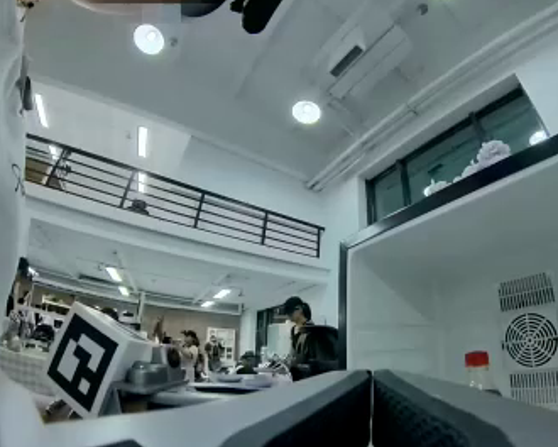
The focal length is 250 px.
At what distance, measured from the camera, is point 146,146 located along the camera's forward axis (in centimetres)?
449.1

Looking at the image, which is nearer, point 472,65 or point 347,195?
point 472,65

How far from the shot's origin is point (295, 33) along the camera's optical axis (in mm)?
3174

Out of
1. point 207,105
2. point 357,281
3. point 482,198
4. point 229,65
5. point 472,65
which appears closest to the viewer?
point 482,198

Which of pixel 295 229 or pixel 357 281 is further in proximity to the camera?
pixel 295 229

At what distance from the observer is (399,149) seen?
394.9 cm

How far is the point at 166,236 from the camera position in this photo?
13.916 ft

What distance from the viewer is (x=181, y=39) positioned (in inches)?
138.06

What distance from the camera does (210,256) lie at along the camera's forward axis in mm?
4400

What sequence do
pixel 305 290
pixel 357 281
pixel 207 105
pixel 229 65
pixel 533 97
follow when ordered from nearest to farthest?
pixel 357 281 → pixel 533 97 → pixel 229 65 → pixel 207 105 → pixel 305 290

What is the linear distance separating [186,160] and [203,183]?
53.0 cm

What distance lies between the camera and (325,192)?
18.821 feet

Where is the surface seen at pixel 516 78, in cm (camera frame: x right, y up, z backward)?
(287.5, 206.9, -215.5)

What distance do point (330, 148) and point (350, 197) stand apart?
1048 millimetres

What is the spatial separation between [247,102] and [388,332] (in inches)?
182.12

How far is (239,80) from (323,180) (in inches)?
100.53

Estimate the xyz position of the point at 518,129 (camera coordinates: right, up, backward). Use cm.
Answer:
(284.1, 130.9, -217.4)

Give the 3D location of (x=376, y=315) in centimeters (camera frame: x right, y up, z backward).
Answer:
(13.9, -13.9, -34.6)

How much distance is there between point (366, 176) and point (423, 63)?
2322 millimetres

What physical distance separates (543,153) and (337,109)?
4.44 m

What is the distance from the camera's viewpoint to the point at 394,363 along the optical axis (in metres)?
0.33

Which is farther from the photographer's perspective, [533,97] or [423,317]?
[533,97]

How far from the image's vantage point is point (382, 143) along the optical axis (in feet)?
13.97
